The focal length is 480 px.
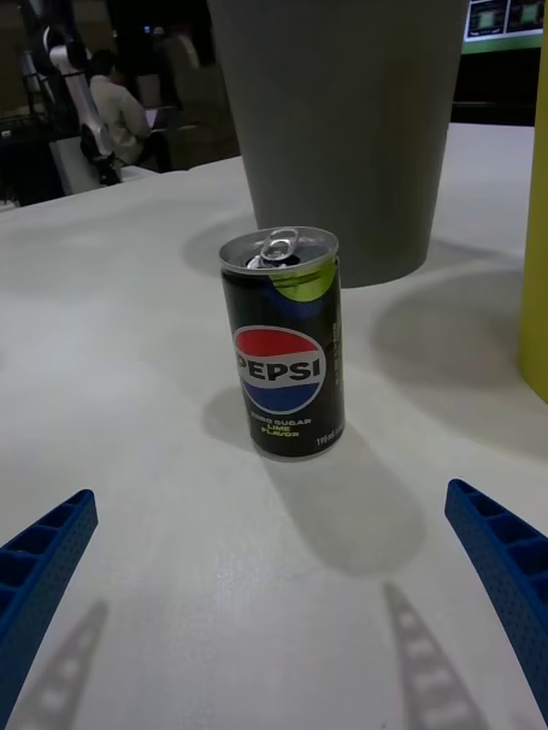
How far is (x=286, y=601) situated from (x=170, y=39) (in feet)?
17.602

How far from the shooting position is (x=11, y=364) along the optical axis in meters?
0.348

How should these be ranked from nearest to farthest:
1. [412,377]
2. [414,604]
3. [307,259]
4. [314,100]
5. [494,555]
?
1. [494,555]
2. [414,604]
3. [307,259]
4. [412,377]
5. [314,100]

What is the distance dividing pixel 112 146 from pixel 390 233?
209.7cm

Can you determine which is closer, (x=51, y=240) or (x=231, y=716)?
(x=231, y=716)

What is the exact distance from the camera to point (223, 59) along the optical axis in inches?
13.54

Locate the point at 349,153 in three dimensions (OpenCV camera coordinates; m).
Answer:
(0.054, -0.151, 0.338)

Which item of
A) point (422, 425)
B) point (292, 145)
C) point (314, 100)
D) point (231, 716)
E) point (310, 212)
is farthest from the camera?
point (310, 212)

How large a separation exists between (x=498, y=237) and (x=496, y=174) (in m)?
0.255

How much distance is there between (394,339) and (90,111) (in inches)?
85.64

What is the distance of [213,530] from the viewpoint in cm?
20.7

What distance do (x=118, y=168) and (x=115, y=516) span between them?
7.769 feet

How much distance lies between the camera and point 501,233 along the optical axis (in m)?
0.474

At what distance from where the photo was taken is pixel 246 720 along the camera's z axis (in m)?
0.144

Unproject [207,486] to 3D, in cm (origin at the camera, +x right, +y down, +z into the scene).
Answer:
(-3.2, 5.9, 23.0)

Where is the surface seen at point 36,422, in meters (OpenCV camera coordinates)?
(-0.144, 0.035, 0.285)

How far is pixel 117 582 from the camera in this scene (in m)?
0.189

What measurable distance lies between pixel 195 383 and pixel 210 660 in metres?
0.173

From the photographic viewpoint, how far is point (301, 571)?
18.7 cm

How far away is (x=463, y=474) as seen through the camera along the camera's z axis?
0.223 meters

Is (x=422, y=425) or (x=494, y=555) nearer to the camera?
(x=494, y=555)

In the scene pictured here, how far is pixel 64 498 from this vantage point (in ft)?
0.753

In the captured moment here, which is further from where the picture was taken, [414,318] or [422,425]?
[414,318]
